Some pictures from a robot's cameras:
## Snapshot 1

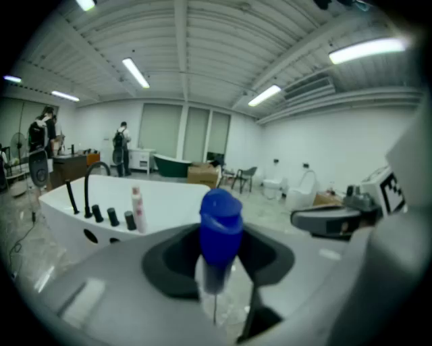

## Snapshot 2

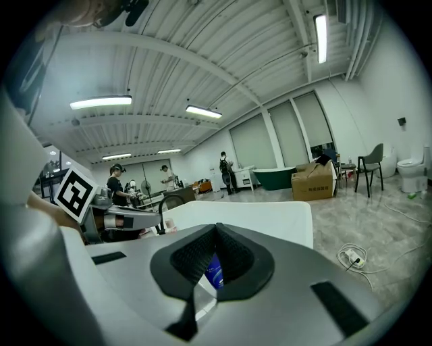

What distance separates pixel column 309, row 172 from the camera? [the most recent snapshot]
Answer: Estimated at 144 cm.
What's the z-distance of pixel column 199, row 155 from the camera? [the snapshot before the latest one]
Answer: Estimated at 388 cm.
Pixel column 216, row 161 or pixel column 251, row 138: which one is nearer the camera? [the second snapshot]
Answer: Should be pixel column 251, row 138.
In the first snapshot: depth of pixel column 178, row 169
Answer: 307 cm.
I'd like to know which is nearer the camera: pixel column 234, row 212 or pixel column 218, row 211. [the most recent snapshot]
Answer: Pixel column 234, row 212.
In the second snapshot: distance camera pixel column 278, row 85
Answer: Around 216 cm.
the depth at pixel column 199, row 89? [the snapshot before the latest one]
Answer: It's roughly 269 cm from the lens.
